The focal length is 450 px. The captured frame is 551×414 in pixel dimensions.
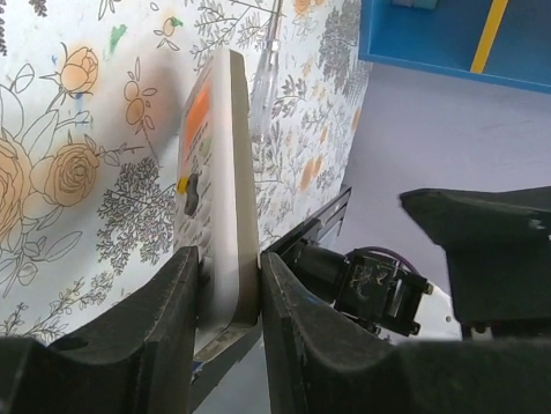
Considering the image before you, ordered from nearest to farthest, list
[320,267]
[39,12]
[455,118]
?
[39,12], [320,267], [455,118]

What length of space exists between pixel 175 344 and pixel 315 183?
494mm

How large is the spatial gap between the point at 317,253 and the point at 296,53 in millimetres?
250

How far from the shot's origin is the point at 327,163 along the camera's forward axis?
600mm

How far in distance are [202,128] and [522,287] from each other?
0.569 ft

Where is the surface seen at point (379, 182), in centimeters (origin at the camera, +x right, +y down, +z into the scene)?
(17.6, -4.2, 79.3)

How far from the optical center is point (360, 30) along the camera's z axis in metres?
0.55

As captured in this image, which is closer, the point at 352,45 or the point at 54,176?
the point at 54,176

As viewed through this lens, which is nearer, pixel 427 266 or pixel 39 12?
pixel 39 12

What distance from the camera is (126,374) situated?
5.2cm

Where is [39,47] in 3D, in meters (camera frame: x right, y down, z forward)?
(-0.077, -0.052, 0.141)

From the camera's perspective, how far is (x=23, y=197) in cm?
15.2

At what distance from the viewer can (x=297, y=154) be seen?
0.46 m

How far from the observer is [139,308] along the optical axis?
3.59 inches

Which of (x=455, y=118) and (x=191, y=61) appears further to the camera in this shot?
(x=455, y=118)

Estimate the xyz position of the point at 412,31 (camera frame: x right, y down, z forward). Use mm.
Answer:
(171, -219, 583)

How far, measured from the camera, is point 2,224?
14.7 centimetres

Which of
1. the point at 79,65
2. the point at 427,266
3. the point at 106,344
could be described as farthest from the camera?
the point at 427,266

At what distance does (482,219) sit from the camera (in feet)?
0.69

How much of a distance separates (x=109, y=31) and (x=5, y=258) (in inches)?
3.65

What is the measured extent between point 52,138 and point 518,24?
59.0 centimetres

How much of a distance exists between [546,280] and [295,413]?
205 millimetres

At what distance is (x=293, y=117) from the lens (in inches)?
16.26
